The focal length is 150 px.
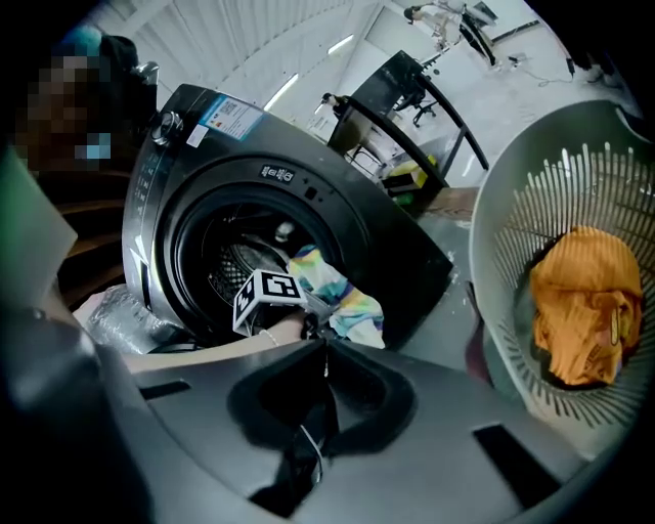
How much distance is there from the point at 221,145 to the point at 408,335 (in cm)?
62.8

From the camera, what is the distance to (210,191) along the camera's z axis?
0.215 meters

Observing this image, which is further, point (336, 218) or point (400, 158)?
point (400, 158)

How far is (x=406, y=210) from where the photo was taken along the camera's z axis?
74.5cm

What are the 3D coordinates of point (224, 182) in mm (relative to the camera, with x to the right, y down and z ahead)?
(-179, -137, 214)

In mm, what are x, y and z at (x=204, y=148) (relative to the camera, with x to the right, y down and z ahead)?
(-207, -189, 176)

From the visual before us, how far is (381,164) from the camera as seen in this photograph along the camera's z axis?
927 millimetres

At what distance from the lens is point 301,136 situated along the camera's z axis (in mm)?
208

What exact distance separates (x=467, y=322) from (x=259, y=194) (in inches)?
21.56

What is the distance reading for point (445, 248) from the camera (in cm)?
46.0

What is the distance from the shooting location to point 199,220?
0.760ft

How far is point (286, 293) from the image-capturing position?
193 millimetres

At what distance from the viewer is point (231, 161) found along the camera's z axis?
19.9cm

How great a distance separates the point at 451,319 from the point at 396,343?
17.4 centimetres

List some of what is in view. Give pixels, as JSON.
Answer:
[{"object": "basket", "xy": [490, 266]}]

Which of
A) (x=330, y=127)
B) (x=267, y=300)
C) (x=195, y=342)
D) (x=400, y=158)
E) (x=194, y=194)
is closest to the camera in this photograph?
(x=267, y=300)

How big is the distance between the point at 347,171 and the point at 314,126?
2.894 feet

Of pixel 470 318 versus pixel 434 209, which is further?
pixel 434 209
